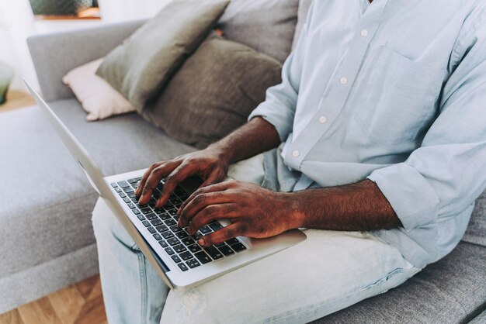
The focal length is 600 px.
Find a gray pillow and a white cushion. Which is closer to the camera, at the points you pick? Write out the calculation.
Gray pillow: at (213, 91), depth ≈ 143.4 cm
White cushion: at (95, 92), depth ≈ 167.6 cm
Depths: 143.4 < 167.6
Closer to the camera: gray pillow
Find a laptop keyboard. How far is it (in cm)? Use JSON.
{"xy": [170, 229], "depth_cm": 97.2}
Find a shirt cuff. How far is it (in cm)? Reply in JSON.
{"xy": [407, 194], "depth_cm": 94.0}
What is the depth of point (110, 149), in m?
1.458
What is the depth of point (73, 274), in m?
1.373
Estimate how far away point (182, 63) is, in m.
1.565
